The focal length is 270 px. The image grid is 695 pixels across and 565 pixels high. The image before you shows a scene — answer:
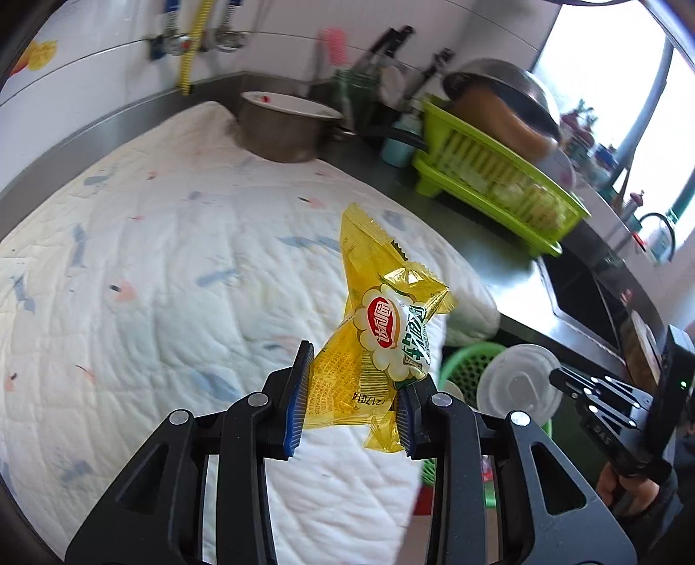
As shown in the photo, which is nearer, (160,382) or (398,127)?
(160,382)

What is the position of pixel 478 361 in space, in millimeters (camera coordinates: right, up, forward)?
(221, -139, 408)

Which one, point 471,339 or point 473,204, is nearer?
point 471,339

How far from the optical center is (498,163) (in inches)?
15.81

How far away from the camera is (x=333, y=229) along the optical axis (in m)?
0.342

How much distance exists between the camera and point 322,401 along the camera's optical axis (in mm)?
88

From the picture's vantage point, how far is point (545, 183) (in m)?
0.383

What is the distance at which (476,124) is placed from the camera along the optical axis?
15.31 inches

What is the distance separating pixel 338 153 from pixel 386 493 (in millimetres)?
569

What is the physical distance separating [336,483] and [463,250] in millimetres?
395

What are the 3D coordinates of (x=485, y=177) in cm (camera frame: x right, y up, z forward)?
(25.8, 19.7, 43.6)

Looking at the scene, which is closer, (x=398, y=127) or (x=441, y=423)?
(x=441, y=423)

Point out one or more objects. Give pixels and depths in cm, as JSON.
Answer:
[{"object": "lid", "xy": [517, 387], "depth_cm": 21.8}, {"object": "yellow snack wrapper", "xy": [382, 326], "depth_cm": 9.0}, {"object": "metal pot", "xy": [287, 126], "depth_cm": 36.4}, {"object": "white quilted cloth", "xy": [174, 270], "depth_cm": 23.4}]

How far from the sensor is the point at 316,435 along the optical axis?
0.186 meters

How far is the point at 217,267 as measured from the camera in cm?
25.4

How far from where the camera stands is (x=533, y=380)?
21.1cm

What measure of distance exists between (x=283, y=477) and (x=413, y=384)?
152 millimetres

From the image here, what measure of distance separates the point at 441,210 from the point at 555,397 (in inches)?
15.58
